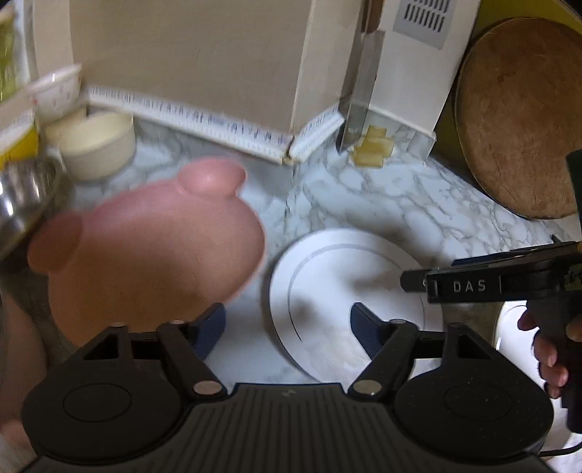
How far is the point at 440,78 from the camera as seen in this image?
308 millimetres

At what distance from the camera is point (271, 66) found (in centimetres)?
19.9

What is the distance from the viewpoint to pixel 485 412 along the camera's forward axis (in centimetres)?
4.1

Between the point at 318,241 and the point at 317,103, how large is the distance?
0.477 ft

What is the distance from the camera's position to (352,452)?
0.04 m

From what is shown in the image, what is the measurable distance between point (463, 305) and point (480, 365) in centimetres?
23.0

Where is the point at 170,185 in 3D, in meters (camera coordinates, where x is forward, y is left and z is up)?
(0.253, 0.119, 0.058)

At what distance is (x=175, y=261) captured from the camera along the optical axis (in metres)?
0.23

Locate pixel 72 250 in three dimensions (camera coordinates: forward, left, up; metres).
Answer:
(0.195, 0.201, -0.008)

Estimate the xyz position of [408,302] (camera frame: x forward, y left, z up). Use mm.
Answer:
(238, -116, -58)

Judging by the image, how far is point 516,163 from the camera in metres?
0.32

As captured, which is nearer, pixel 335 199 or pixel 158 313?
pixel 158 313

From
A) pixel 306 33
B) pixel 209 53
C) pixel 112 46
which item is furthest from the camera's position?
pixel 112 46

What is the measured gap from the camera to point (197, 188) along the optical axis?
0.26m

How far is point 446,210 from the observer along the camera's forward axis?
0.34 metres

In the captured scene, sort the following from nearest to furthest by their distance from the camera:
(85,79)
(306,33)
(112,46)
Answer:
(306,33)
(112,46)
(85,79)

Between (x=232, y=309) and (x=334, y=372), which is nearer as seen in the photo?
(x=334, y=372)

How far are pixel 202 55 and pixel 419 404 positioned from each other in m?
0.30

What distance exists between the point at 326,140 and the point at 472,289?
237 millimetres

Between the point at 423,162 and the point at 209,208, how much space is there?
1.178 ft

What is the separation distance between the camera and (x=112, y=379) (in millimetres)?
54

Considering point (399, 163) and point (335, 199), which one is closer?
point (335, 199)

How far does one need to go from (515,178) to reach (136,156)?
1.987ft
